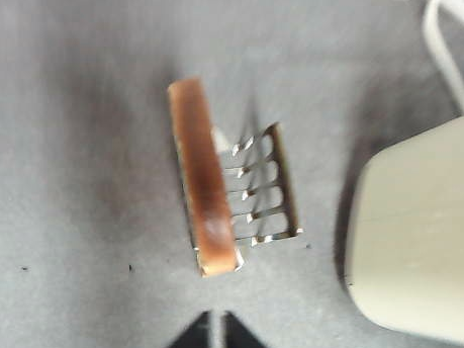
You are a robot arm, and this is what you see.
Input: how far forward must the claw go to be level with the rack at pixel (x=265, y=186)
[A] 54.9 centimeters [B] 25.2 centimeters
Output: B
Input: side-to-side offset of the rack at pixel (x=265, y=186) from fingertips
[A] left 4.0 centimeters [B] right 4.0 centimeters
Output: B
